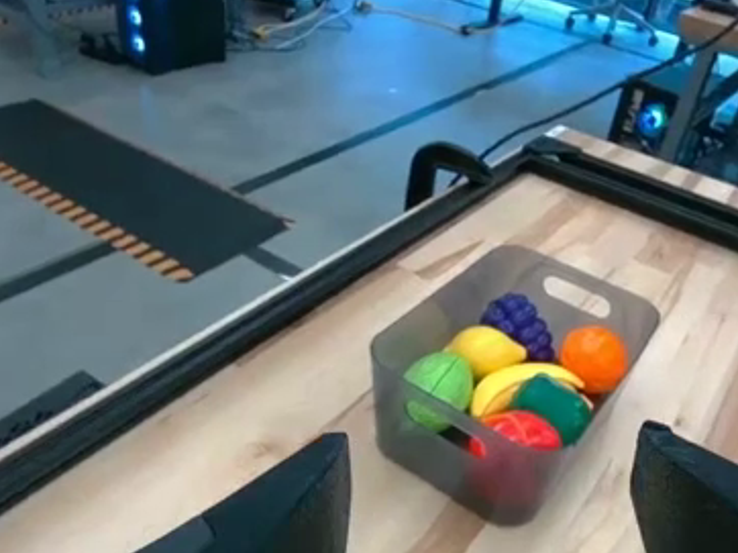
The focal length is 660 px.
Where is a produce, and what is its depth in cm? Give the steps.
Location: (490, 349)
Opposite edges: (464, 328), (502, 366)
Span in the image = √((502 - 464)² + (366 - 328)²) = 54 px
True span ≈ 4.0 cm
Distance from the camera = focal length × true span / span in the image = 660 × 4.0 / 54 = 48.9 cm
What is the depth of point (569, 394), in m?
0.450
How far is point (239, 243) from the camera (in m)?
2.195
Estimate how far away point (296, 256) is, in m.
2.184
